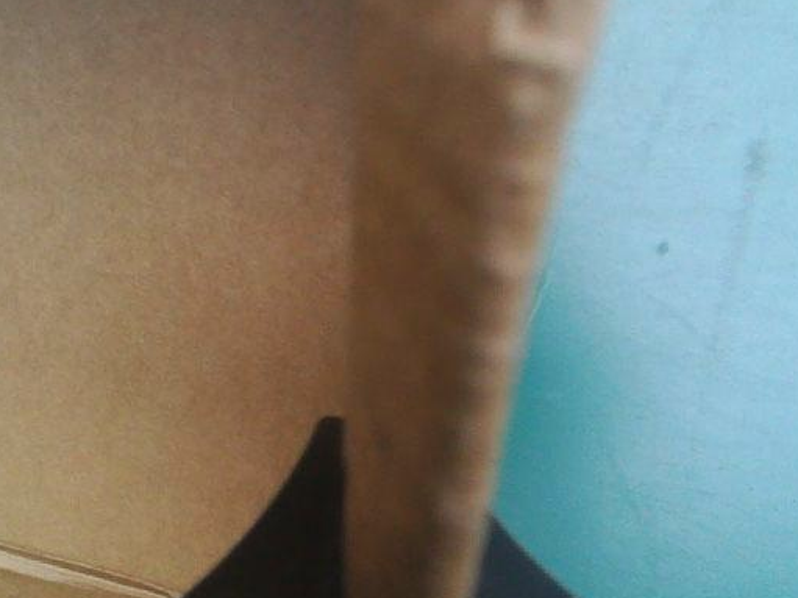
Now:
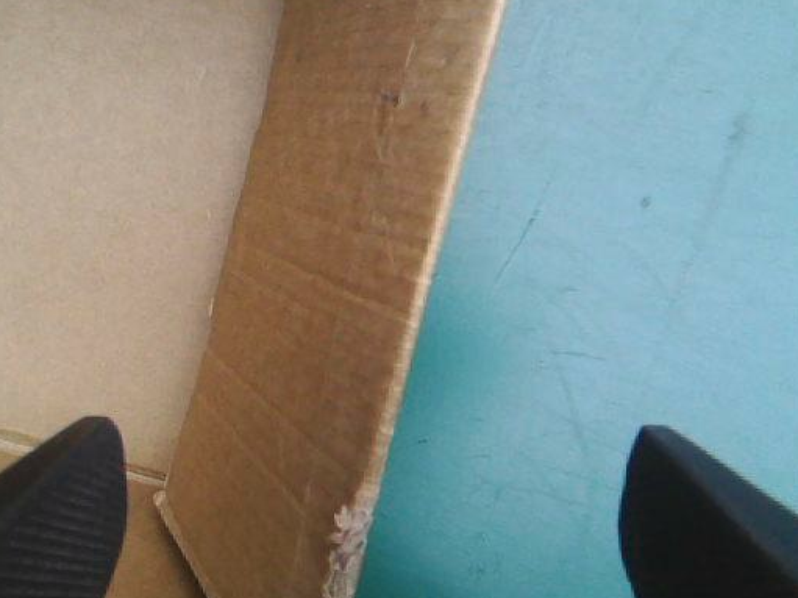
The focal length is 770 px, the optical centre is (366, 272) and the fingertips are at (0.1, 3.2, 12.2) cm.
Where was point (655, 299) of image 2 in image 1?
[690, 347]
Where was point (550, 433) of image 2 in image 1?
[601, 503]
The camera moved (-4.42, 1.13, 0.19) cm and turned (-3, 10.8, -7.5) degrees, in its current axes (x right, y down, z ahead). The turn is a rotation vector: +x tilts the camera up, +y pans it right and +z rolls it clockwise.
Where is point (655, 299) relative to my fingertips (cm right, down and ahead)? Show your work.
In image 1: (690, 347)
Lens distortion: small
Corrected for the turn = (690, 347) rotated by (3, -10.8, 7.5) degrees = (520, 333)
Shift in x = 520 - 655 = -135 px
Pixels from centre = 520 - 366 = 154 px
Depth = (focal length * move right - pixels from centre * move ahead) / shift = (770 * (-4.42) - 154 * 0.19) / (-135) = (-3403.4 - 29.26) / (-135) = -3432.66 / (-135) = 25.4 cm
Right of the camera = (x - centre x) * depth / focal length = (655 - 366) * 25.4 / 770 = 9.5 cm
Down from the camera = (y - centre y) * depth / focal length = (299 - 272) * 25.4 / 770 = 0.9 cm
From the fingertips = (right, down, depth) - fingertips = (9.5, 0.9, 25.4) - (0.1, 3.2, 12.2) = (9.4, -2.3, 13.2) cm
Would closing now pinch that exact spot? no
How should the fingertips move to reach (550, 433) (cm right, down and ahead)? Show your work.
In image 1: (601, 503)
Lens distortion: small
Corrected for the turn = (601, 503) rotated by (3, -10.8, 7.5) degrees = (420, 471)
Shift in x = 420 - 550 = -130 px
Pixels from centre = 420 - 366 = 54 px
Depth = (focal length * move right - pixels from centre * move ahead) / shift = (770 * (-4.42) - 54 * 0.19) / (-130) = (-3403.4 - 10.26) / (-130) = -3413.66 / (-130) = 26.3 cm
Right of the camera = (x - centre x) * depth / focal length = (550 - 366) * 26.3 / 770 = 6.3 cm
Down from the camera = (y - centre y) * depth / focal length = (433 - 272) * 26.3 / 770 = 5.5 cm
From the fingertips = (right, down, depth) - fingertips = (6.3, 5.5, 26.3) - (0.1, 3.2, 12.2) = (6.2, 2.3, 14.1) cm
Would closing now pinch that exact spot? no
